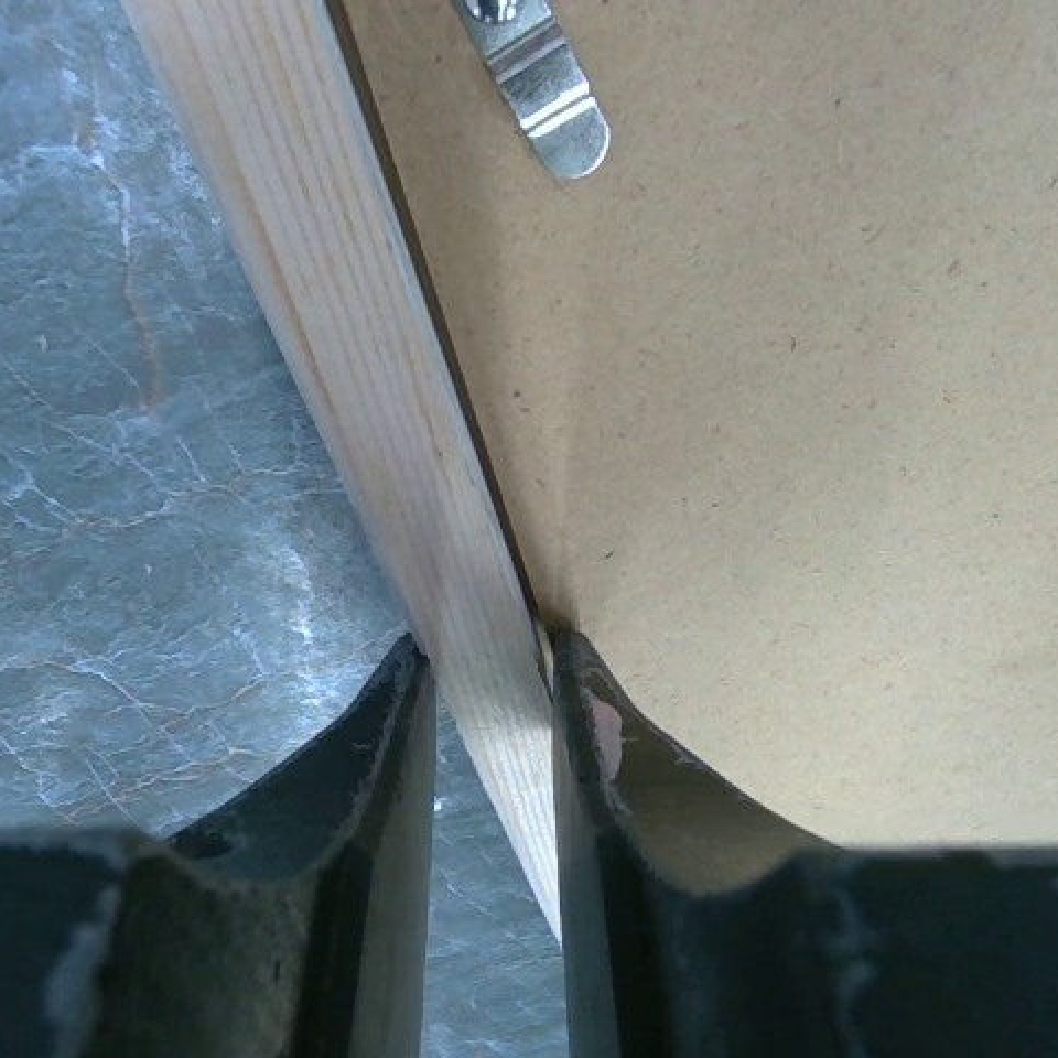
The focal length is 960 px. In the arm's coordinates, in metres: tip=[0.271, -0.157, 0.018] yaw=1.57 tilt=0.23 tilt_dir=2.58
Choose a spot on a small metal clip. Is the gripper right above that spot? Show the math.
Small metal clip: pixel (547, 104)
Where the gripper would land: (489, 621)
Gap right in the image ≈ 0.007 m
Gap up in the image ≈ 0.079 m
Image right, in the arm's axes = (cos(yaw), sin(yaw)) = (cos(1.57), sin(1.57)) = (0.001, 1.000)
Image up, in the arm's axes = (-sin(yaw), cos(yaw)) = (-1.000, 0.001)
Move = gap right * image right + gap up * image up = 0.007 * (0.001, 1.000) + 0.079 * (-1.000, 0.001) = (-0.079, 0.007) m
New position = tip + move = (0.271, -0.157) + (-0.079, 0.007) = (0.192, -0.150) m
Length of the move = sqrt((-0.079)^2 + 0.007^2) = 0.079 m
Lined up (within 0.02 m)? 0.079 >= 0.02, so no
